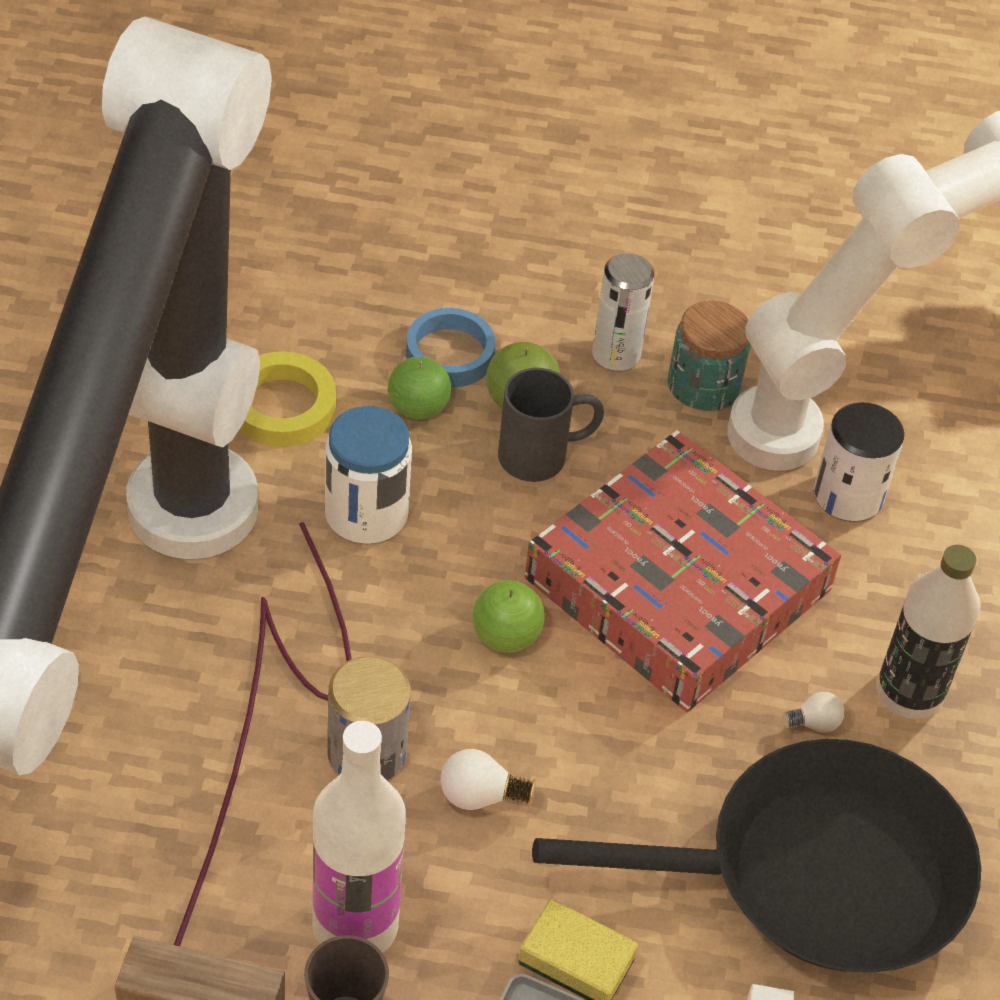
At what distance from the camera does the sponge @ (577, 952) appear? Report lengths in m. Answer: ~1.93 m.
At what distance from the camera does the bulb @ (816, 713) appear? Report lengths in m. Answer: ~2.11 m.
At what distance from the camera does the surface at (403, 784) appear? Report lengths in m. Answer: ~2.07 m.
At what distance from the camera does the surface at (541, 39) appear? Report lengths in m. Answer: ~2.76 m.
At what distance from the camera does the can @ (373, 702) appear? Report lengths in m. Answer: ~1.99 m.
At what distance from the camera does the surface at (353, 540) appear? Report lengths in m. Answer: ~2.23 m.
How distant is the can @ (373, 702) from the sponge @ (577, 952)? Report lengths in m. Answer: ~0.28 m.
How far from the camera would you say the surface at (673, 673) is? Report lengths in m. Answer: ~2.12 m.
